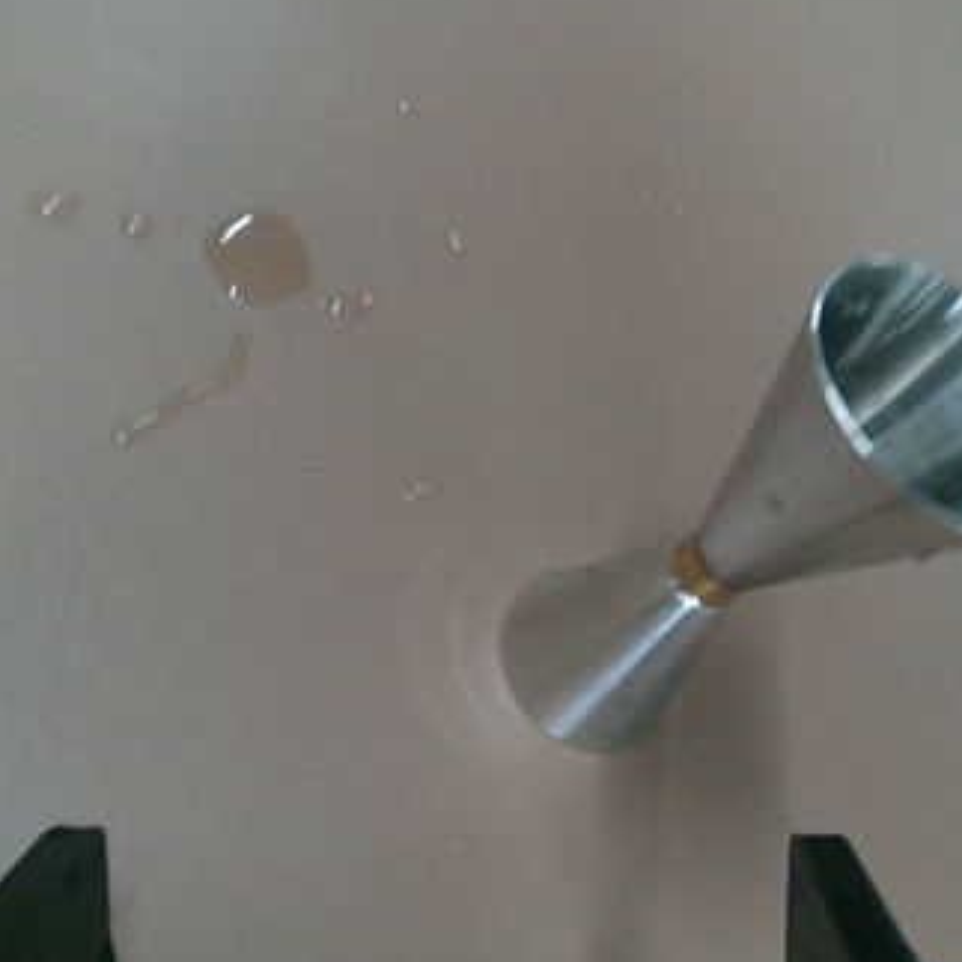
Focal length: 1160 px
- sideways move to the silver jigger @ x=909, y=436: right by 7.3cm
- gripper line to the silver jigger @ x=909, y=436, vertical (wrist cam): up by 5.7cm
- end effector approach offset of the silver jigger @ x=909, y=436: 2.8cm
